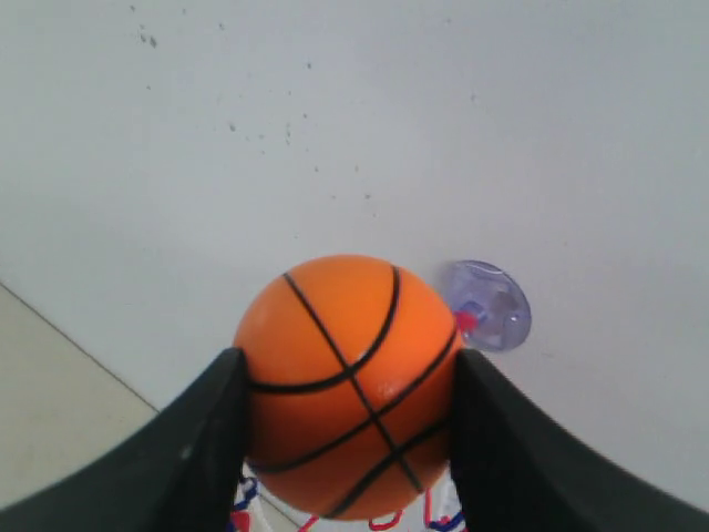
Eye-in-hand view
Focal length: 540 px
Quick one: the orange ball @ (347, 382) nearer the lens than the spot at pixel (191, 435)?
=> No.
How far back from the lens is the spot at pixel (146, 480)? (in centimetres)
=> 6.9cm.
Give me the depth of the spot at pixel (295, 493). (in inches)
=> 4.3in.
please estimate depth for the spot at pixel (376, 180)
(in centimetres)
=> 23.3cm.
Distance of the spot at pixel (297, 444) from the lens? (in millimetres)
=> 104mm.
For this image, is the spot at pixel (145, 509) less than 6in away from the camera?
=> Yes.
